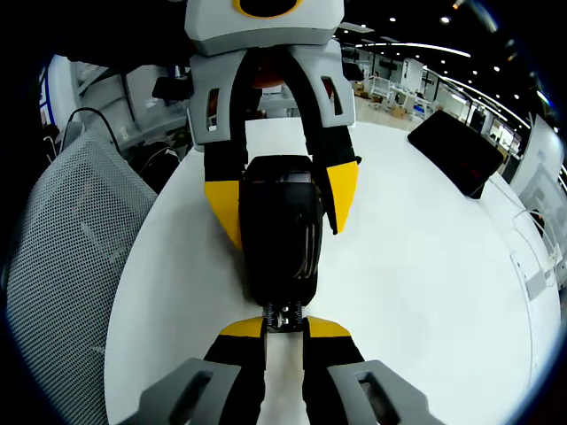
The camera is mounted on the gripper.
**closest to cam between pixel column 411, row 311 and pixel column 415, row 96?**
Pixel column 411, row 311.

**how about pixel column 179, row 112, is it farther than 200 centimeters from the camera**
No.

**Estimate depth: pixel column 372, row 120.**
Roughly 238.7 centimeters.

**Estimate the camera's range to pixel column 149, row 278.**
Roughly 14.6 centimeters.

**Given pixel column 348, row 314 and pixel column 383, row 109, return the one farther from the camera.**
Pixel column 383, row 109.

